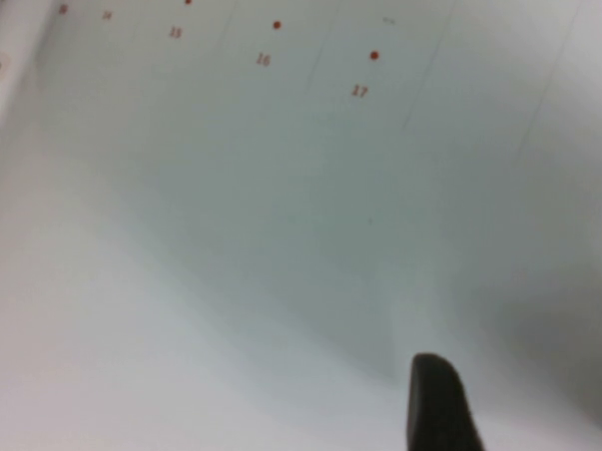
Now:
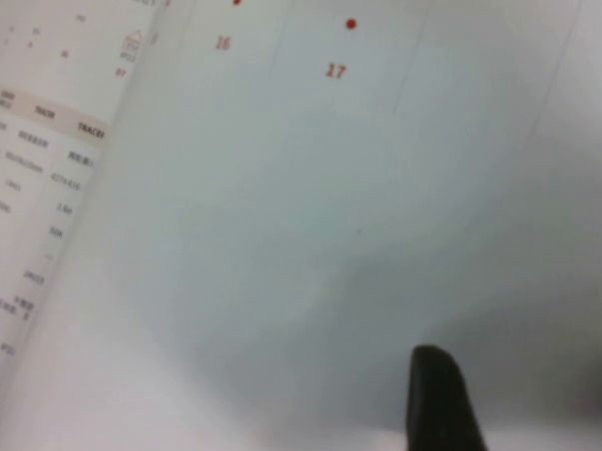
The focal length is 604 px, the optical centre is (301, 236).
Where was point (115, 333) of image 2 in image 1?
out of view
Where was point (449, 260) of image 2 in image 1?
[289, 186]
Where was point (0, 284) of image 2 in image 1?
out of view
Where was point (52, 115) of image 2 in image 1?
out of view
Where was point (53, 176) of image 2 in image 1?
out of view
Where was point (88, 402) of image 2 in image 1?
out of view
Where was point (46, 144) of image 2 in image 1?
out of view
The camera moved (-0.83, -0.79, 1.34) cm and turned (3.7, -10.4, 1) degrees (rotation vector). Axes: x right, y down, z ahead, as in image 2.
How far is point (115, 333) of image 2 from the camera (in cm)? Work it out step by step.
Match in image 1: out of view, so can't triangulate
Depth: about 15.4 cm
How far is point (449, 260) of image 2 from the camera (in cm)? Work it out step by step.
Match in image 1: (289, 186)
Lens distortion: small
Corrected for the turn = (289, 186) rotated by (-3.7, 10.4, -1) degrees = (399, 224)
Disparity in x = 399 - 449 = -50 px
Pixels from centre = 399 - 301 = 98 px
Depth = (focal length * move right - pixels from centre * move ahead) / disparity = (604 * (-0.83) - 98 * 1.34) / (-50) = (-501.32 - 131.32) / (-50) = -632.64 / (-50) = 12.7 cm
